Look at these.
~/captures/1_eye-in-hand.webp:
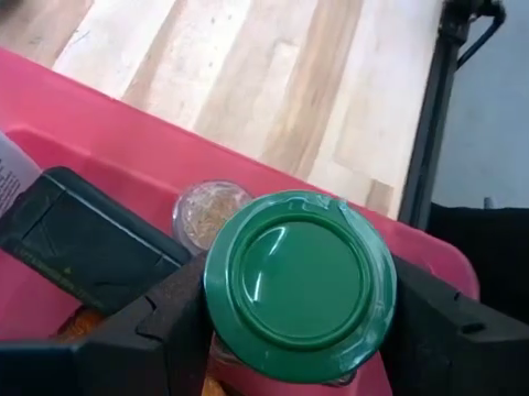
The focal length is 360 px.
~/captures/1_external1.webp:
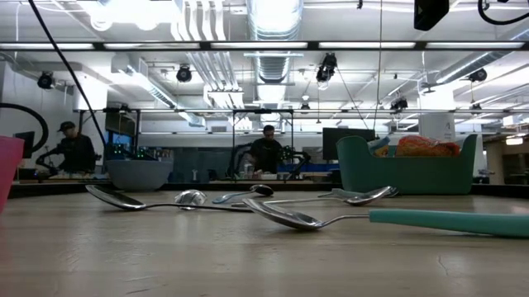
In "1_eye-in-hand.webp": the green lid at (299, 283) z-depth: 8.1 centimeters
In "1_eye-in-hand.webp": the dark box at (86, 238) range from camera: 10.8 centimeters
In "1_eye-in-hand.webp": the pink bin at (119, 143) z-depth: 20.0 centimeters
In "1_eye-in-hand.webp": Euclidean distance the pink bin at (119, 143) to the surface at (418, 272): 17.1 centimeters
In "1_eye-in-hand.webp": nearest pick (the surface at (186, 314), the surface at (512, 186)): the surface at (186, 314)
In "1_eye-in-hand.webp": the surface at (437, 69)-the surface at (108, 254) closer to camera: the surface at (108, 254)
